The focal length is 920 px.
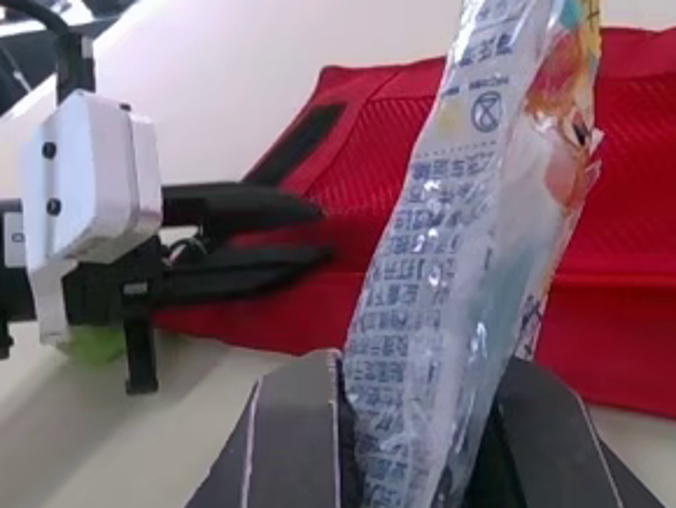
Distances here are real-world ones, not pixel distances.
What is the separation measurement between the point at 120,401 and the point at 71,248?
9.7 cm

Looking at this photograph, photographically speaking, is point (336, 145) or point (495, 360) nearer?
point (495, 360)

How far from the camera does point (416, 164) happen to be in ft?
0.292

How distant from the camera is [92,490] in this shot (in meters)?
0.336

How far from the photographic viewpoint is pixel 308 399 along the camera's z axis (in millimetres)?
78

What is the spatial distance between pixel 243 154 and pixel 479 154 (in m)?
0.401

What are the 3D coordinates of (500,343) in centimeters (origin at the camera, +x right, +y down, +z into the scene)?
(1.3, 0.7, 7.3)

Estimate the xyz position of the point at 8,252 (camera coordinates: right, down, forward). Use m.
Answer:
(-0.123, 0.000, 0.337)

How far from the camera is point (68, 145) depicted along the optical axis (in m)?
0.296

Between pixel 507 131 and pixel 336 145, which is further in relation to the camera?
pixel 336 145

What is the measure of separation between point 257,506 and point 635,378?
216 millimetres

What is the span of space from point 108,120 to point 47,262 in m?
0.052

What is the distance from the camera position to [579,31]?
0.085m

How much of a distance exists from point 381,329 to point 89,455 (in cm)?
29.9

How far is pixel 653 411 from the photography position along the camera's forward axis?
25.1 cm

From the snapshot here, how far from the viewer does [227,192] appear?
365 mm

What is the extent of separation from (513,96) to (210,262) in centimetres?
28.5

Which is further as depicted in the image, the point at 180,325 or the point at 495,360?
the point at 180,325

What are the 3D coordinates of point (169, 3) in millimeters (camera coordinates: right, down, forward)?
(-133, -195, 725)

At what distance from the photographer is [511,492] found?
67mm

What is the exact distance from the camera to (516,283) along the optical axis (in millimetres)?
75
